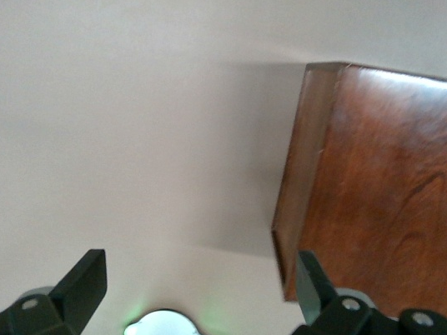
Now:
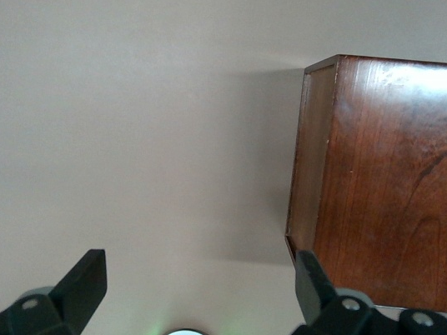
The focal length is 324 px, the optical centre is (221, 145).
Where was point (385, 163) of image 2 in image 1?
[377, 178]
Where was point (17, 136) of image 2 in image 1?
[4, 110]
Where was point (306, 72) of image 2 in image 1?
[307, 69]
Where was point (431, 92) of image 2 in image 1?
[434, 109]
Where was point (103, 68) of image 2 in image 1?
[96, 46]
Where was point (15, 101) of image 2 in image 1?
[2, 73]
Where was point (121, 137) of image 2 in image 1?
[111, 120]
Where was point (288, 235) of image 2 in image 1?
[274, 229]
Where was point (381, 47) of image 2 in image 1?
[389, 46]
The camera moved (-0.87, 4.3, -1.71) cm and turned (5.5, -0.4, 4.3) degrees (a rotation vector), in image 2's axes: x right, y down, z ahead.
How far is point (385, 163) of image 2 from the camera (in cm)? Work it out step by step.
Match in image 1: (377, 178)
Lens distortion: small
Without the rotation = (377, 178) rotated by (-5.5, 0.4, -4.3) degrees = (385, 198)
Parallax in y = 198 - 163 = 35 px
Pixels from centre = 198 - 145 = 53 px
Depth = (focal length · move down - pixels from centre · move ahead) / parallax = (324 · 4.3 - 53 · (-1.71)) / 35 = (1393.2 - (-90.63)) / 35 = 1483.83 / 35 = 42.4 cm
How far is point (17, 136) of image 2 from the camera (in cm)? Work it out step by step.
Match in image 1: (4, 110)
Lens distortion: small
Without the rotation = (4, 110) rotated by (-5.5, 0.4, -4.3) degrees = (7, 157)
Parallax in y = 157 - 136 = 21 px
Pixels from centre = 157 - 145 = 12 px
Depth = (focal length · move down - pixels from centre · move ahead) / parallax = (324 · 4.3 - 12 · (-1.71)) / 21 = (1393.2 - (-20.52)) / 21 = 1413.72 / 21 = 67.3 cm
